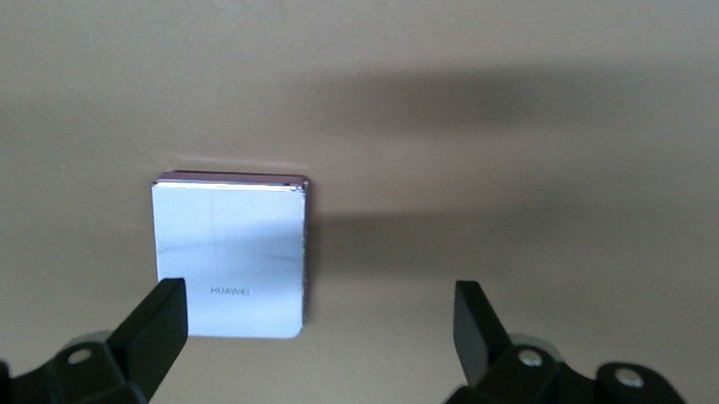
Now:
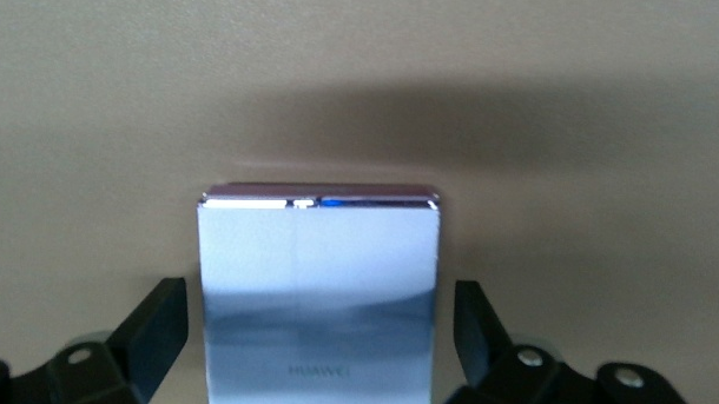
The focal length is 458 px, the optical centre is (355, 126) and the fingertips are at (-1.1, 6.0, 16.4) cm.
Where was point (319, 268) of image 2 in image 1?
[228, 226]
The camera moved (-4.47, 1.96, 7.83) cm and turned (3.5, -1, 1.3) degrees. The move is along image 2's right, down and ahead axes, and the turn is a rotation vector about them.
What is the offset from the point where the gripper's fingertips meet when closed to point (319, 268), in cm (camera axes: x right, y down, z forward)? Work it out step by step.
In image 1: (228, 226)
Lens distortion: small
Corrected for the turn = (228, 226) rotated by (-3.5, 1, -1.3) degrees = (237, 258)
Shift in x = 237 - 319 = -82 px
Pixels from centre = 237 - 355 = -118 px
Depth = (focal length * move right - pixels from centre * move ahead) / shift = (458 * (-4.47) - (-118) * 7.83) / (-82) = (-2047.26 - (-923.94)) / (-82) = -1123.32 / (-82) = 13.7 cm
Right of the camera = (x - centre x) * depth / focal length = (319 - 355) * 13.7 / 458 = -1.1 cm
Down from the camera = (y - centre y) * depth / focal length = (268 - 126) * 13.7 / 458 = 4.2 cm
Offset = (right, down, depth) - fingertips = (-1.1, 4.2, 13.7) - (-1.1, 6.0, 16.4) = (0.0, -1.8, -2.7) cm
Between the fingers? no
